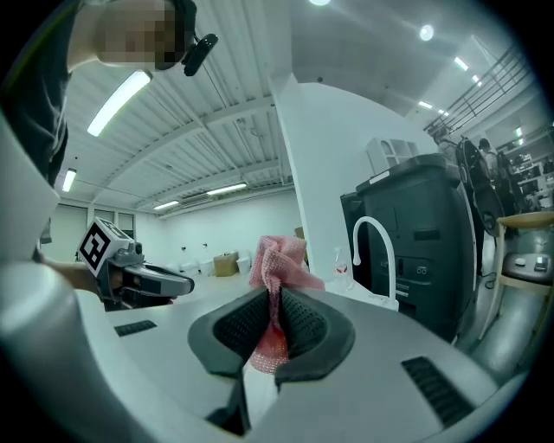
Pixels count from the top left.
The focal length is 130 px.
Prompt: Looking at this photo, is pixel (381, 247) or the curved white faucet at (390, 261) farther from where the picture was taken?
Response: pixel (381, 247)

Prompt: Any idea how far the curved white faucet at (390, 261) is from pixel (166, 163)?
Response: roughly 12.0 ft

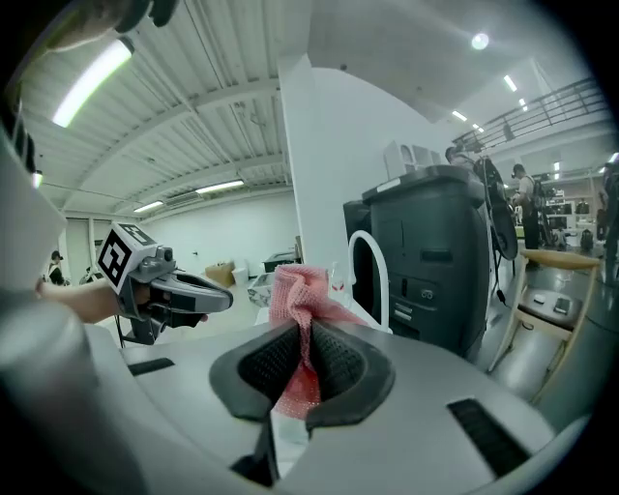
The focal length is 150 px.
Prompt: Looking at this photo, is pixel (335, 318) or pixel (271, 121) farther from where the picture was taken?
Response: pixel (271, 121)

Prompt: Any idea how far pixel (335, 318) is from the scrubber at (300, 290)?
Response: roughly 0.1 ft

